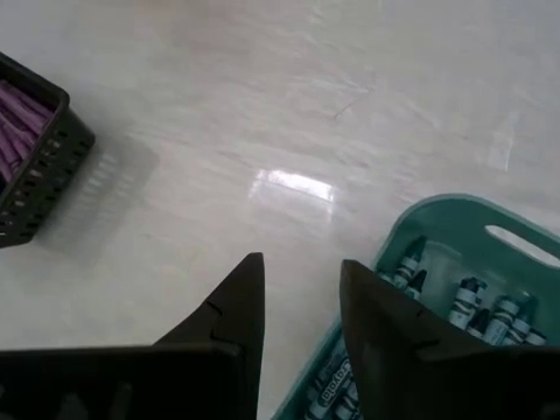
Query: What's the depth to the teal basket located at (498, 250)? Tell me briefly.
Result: From the viewpoint of this photo, the teal basket located at (498, 250) is 7 in away.
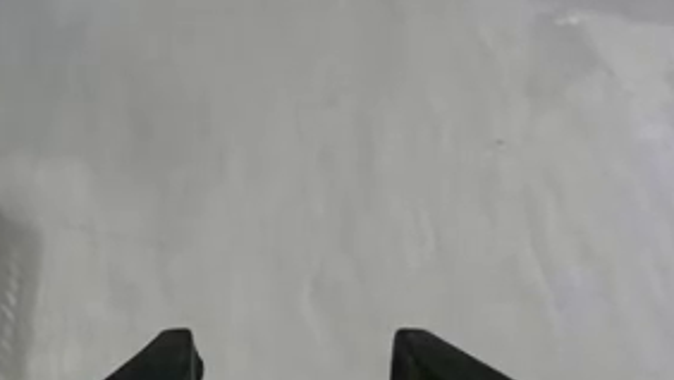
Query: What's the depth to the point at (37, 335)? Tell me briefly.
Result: From the viewpoint of this photo, the point at (37, 335) is 10 in away.
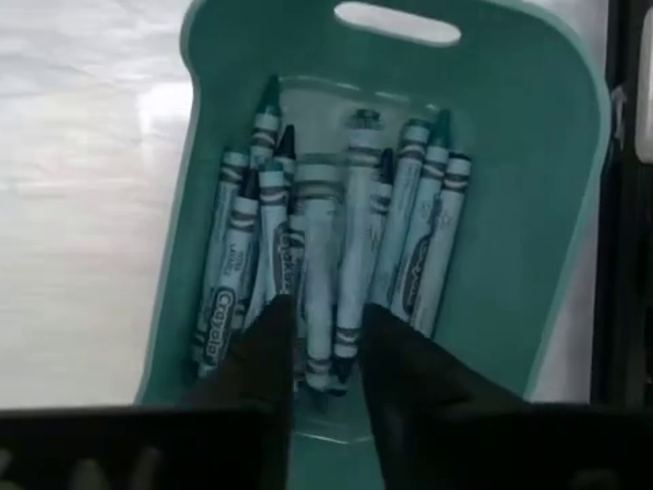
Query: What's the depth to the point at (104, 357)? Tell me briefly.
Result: From the viewpoint of this photo, the point at (104, 357) is 7 in away.
